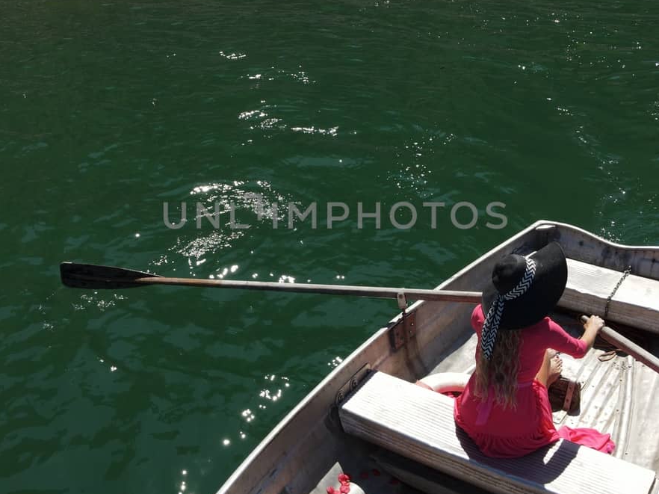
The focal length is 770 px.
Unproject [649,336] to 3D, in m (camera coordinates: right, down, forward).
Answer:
(3.91, 1.09, 9.41)

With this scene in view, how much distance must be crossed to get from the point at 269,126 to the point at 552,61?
24.3ft

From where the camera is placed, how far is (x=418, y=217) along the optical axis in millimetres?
12595

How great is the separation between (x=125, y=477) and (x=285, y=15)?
1607 cm

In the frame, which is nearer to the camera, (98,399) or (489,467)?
(489,467)

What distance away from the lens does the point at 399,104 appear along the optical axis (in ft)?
54.0

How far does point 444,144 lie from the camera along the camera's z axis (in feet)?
48.4

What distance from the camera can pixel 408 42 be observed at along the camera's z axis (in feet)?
64.5

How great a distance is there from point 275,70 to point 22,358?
34.0 feet

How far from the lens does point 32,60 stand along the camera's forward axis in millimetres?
18447

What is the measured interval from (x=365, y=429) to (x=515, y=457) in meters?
1.44

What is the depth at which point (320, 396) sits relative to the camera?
758cm

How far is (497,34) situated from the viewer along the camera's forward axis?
1999 cm

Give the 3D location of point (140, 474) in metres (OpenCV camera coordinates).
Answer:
(-1.96, 2.35, 8.11)

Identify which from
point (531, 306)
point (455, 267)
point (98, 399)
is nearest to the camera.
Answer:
point (531, 306)

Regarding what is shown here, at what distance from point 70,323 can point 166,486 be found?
3.22 m

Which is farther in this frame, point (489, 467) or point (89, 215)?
point (89, 215)

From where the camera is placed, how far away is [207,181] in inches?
534

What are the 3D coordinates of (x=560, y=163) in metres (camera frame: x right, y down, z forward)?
(4.22, -1.53, 13.92)

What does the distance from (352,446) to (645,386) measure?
3.54 meters

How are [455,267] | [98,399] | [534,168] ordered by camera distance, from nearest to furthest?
[98,399] → [455,267] → [534,168]

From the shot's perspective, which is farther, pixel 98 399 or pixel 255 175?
pixel 255 175

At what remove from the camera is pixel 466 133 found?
15.1 meters
